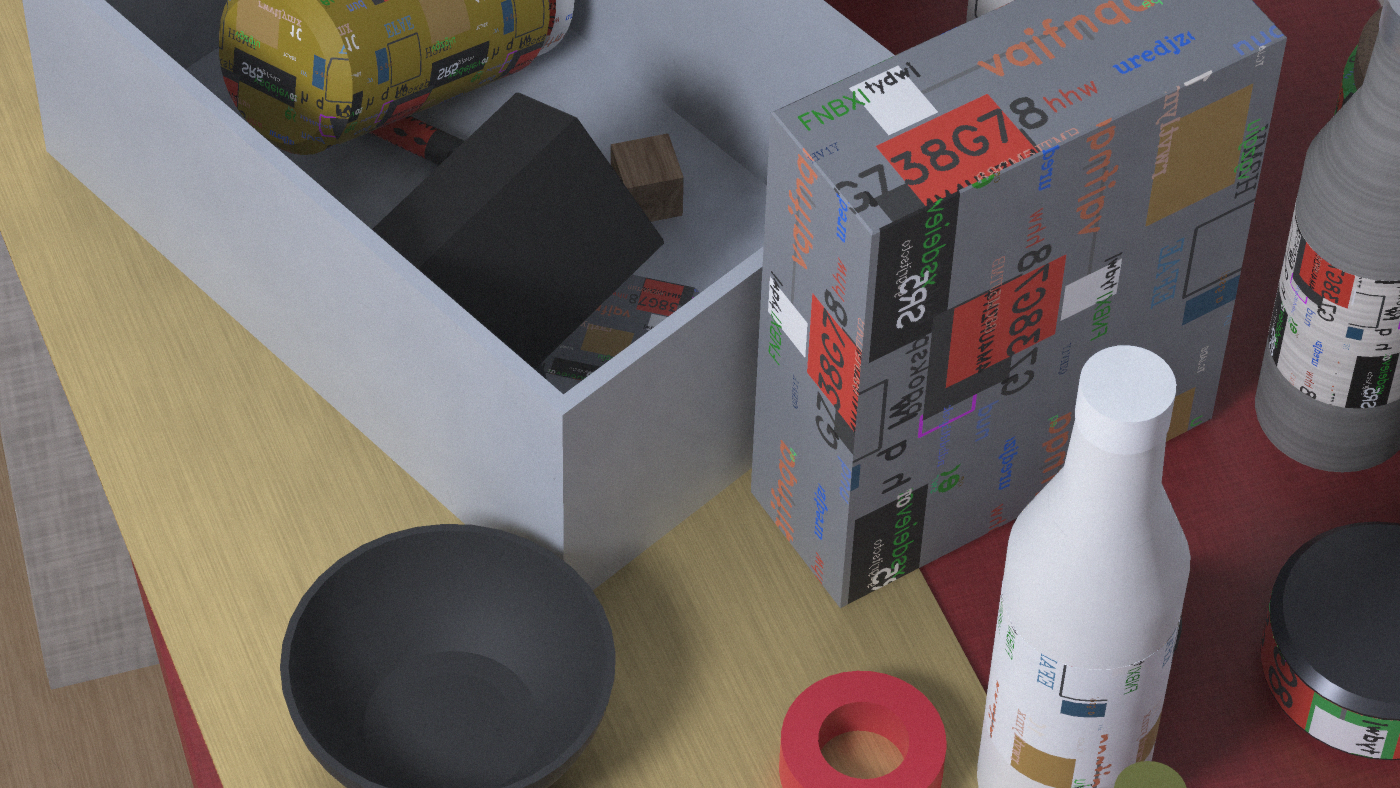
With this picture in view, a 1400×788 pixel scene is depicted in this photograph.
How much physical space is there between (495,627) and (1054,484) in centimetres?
24.9

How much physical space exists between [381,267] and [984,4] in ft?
0.950

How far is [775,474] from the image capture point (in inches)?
60.19

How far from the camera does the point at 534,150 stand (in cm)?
150.7

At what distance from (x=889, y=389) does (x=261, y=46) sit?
0.297 metres

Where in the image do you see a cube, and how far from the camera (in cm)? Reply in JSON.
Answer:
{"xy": [651, 175], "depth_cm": 161.8}

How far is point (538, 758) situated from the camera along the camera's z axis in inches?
58.21

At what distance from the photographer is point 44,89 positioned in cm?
161.7

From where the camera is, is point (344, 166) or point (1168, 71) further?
point (344, 166)

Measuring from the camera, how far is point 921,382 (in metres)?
1.443

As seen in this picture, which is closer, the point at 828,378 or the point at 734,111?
the point at 828,378

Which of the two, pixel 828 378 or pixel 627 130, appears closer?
pixel 828 378

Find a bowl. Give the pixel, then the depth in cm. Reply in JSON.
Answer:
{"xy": [448, 662], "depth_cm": 150.7}

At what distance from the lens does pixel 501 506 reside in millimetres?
1514

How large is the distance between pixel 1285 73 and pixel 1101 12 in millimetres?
295

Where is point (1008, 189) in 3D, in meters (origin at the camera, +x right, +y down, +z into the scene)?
(0.102, -0.067, 1.384)

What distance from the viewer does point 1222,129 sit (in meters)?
1.433

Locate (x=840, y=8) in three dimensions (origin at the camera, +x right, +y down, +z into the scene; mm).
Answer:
(57, -157, 1710)

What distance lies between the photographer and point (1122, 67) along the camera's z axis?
4.601 ft
